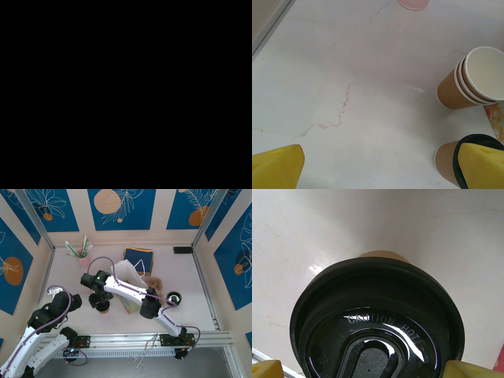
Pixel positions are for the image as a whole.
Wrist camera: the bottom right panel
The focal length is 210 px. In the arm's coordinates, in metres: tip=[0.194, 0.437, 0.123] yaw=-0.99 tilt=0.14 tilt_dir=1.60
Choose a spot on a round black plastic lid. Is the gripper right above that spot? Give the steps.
Round black plastic lid: at (378, 322)
Spot straight below the gripper: (364, 366)
Error right in the picture ≈ 0.005 m
Error up in the picture ≈ 0.023 m
Picture right, in the arm's axes = (cos(yaw), sin(yaw)) = (cos(-0.99), sin(-0.99)) = (0.549, -0.836)
Picture up, in the arm's axes = (-sin(yaw), cos(yaw)) = (0.836, 0.549)
Move = error right * picture right + error up * picture up = 0.005 * (0.549, -0.836) + 0.023 * (0.836, 0.549) = (0.022, 0.008) m
New position = tip + move = (0.194, 0.437) + (0.022, 0.008) = (0.216, 0.445) m
Distance to move = sqrt(0.022^2 + 0.008^2) = 0.023 m
Lined up (within 0.02 m)? 0.023 >= 0.02, so no
